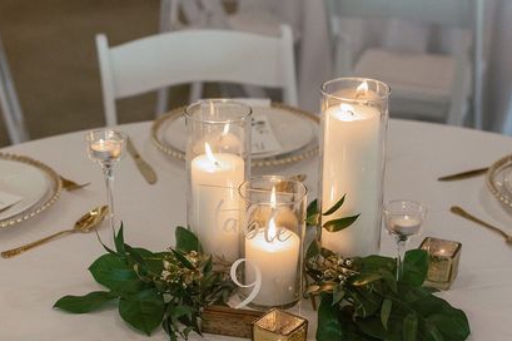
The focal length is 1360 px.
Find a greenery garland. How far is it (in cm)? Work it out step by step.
Position in the image: (328, 280)
Opposite edges: (61, 299), (463, 314)
Span in pixels = √((463 − 61)² + (314 − 299)²) = 402 px
True span ≈ 46.6 cm
Depth = focal length × true span / span in pixels = 1360 × 46.6 / 402 = 157.7 cm
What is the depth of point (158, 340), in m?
1.592
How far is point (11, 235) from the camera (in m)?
1.810
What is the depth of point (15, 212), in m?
1.823
